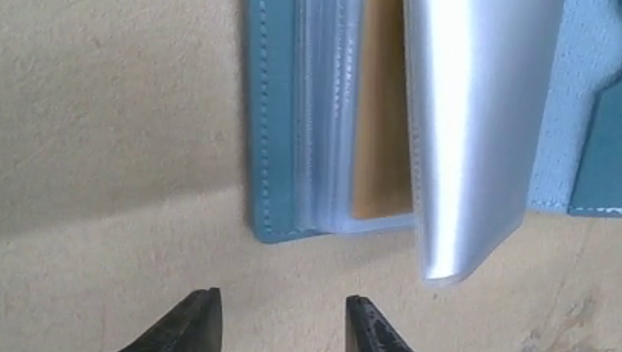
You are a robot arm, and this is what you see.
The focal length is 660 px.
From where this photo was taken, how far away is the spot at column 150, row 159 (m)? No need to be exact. About 0.17 meters.
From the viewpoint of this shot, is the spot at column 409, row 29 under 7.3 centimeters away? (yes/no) No.
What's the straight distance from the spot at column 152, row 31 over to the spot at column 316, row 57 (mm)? About 39 millimeters.
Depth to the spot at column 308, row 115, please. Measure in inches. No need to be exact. About 7 inches.
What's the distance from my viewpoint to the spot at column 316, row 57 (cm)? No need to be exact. About 16 centimeters.
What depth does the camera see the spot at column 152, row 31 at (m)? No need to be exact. About 0.16 meters.
